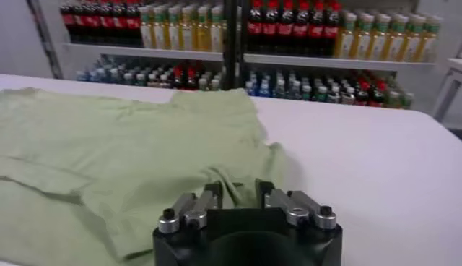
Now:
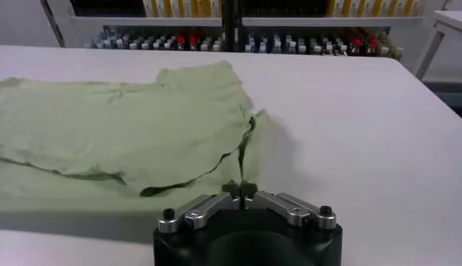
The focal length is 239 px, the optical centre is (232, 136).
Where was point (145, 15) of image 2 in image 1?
[143, 46]
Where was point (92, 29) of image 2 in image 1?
[88, 56]
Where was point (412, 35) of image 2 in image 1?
[422, 80]
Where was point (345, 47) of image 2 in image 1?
[352, 89]
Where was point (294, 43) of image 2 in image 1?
[298, 83]
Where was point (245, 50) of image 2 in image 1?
[246, 87]
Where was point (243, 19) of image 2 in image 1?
[245, 55]
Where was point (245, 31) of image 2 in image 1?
[246, 67]
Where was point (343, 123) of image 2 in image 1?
[380, 210]
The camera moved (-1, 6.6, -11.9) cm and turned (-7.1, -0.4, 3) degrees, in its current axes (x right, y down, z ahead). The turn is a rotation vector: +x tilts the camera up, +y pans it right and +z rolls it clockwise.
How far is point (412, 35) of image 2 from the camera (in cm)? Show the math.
Match in image 1: (422, 80)
Lens distortion: small
With the camera's turn undone = (422, 80) rotated by (7.1, 0.4, -3) degrees = (428, 37)
Shift in x = 428 - 412 = 16 px
Pixels from centre = 428 - 232 = 196 px
Depth = (focal length × move right - pixels from centre × move ahead) / shift = (239 × (-1) - 196 × (-11.9)) / 16 = (-239 - (-2332.4)) / 16 = 2093.4 / 16 = 130.8 cm
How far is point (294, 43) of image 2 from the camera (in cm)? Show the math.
Match in image 1: (298, 83)
Lens distortion: small
With the camera's turn undone = (298, 83) rotated by (7.1, 0.4, -3) degrees = (299, 47)
Shift in x = 299 - 294 = 5 px, too small to triangulate
Depth ≈ 129.4 cm
